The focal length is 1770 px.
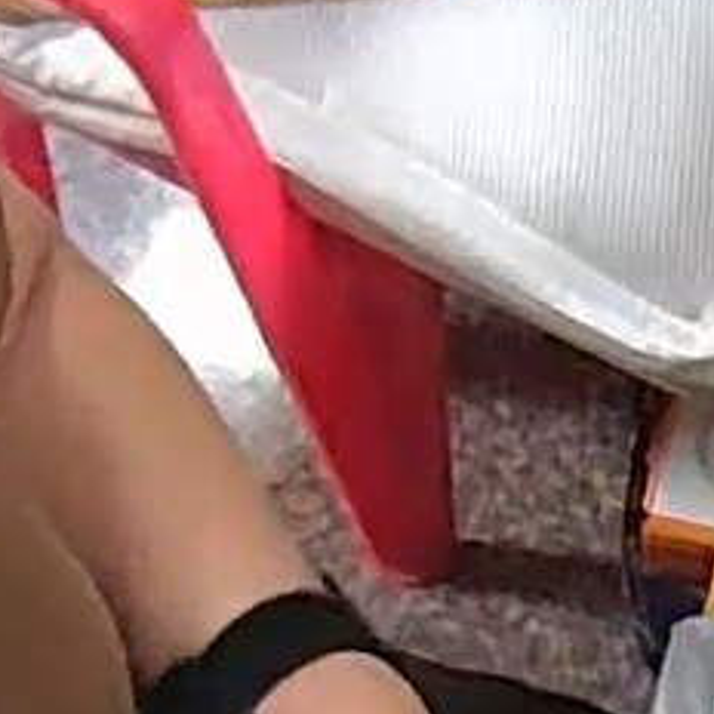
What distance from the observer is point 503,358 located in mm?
1115

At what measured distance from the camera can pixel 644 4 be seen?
31.53 inches

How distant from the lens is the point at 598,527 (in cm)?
104.7

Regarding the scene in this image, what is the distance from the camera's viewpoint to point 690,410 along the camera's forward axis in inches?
33.15

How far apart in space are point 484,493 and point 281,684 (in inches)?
27.04

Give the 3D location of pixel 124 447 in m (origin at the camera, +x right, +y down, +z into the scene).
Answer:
(-0.055, 0.021, 0.437)

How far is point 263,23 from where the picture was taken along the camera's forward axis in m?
0.821

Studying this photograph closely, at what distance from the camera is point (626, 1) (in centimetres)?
80.2

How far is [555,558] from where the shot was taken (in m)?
1.043

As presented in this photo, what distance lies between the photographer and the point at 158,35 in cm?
66.7

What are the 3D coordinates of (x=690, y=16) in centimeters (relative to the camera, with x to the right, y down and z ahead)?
(15.3, -15.6, 79.5)

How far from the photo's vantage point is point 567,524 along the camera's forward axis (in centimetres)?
105.2

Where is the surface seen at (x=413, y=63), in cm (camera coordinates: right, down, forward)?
(2.6, -13.6, 81.6)
